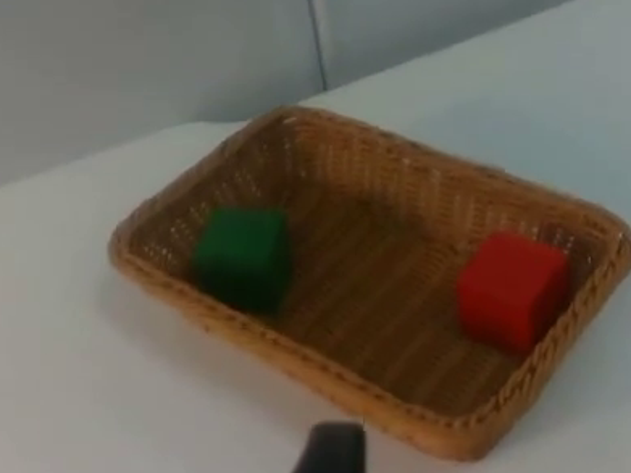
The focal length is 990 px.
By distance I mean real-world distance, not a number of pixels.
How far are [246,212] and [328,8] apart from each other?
0.876 feet

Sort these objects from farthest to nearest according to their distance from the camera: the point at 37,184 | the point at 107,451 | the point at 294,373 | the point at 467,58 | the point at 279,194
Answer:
the point at 467,58, the point at 37,184, the point at 279,194, the point at 107,451, the point at 294,373

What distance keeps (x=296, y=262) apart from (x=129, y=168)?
0.20 meters

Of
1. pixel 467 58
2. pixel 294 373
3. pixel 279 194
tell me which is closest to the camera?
pixel 294 373

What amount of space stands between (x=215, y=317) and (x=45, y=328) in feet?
0.52

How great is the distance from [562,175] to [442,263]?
0.14 metres

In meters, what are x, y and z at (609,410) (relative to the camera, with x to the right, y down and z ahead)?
(0.167, 0.099, 0.562)

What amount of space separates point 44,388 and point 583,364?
0.33 metres

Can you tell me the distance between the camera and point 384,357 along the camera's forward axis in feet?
1.96

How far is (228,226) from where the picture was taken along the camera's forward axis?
0.62m

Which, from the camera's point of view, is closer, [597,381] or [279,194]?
[597,381]

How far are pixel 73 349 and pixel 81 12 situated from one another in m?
0.25

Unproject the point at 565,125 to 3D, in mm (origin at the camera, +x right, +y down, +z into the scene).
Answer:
(195, -87, 763)

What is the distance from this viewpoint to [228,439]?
582mm

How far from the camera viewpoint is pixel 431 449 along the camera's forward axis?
1.711 ft

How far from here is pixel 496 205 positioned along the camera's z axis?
626mm

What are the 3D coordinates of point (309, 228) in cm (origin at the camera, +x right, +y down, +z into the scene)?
(-0.5, -0.6, 69.4)

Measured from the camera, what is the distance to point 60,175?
31.41 inches

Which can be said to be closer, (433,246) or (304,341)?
(304,341)

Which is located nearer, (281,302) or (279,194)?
(281,302)

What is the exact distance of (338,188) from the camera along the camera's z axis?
70.7 cm

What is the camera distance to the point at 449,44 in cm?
90.7

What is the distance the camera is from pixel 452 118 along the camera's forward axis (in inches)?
31.08
